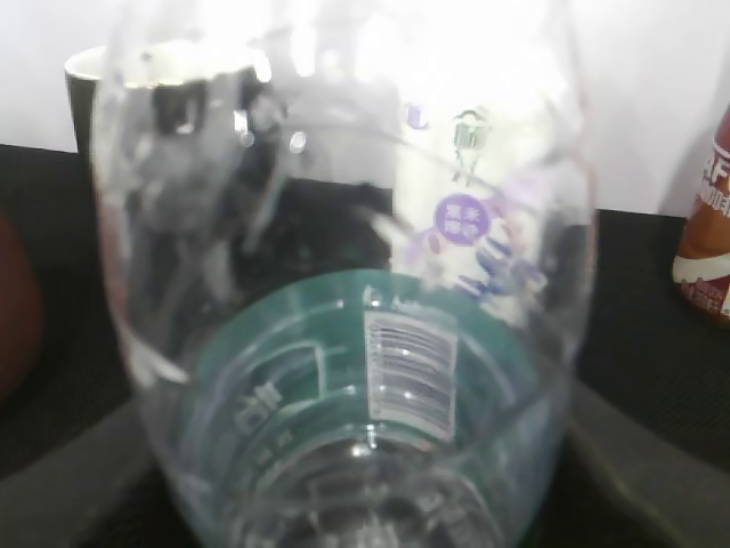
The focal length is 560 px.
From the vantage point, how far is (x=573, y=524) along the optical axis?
0.075 meters

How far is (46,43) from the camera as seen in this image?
395 millimetres

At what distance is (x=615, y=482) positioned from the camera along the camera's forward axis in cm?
6.6

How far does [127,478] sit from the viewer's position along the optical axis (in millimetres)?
68

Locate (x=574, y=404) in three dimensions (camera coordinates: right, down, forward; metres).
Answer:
(0.033, 0.024, 0.090)

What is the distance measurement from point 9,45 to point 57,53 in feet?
0.128

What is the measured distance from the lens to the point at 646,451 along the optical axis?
7.4cm

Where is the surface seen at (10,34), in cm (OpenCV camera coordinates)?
(-25.2, -15.4, 39.7)

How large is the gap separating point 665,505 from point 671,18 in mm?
307

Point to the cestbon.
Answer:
(365, 344)

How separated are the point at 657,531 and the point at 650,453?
21 mm

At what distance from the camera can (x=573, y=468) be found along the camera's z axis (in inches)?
2.93

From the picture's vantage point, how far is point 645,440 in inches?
3.12

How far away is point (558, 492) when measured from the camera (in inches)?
3.15

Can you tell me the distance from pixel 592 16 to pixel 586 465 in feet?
0.996
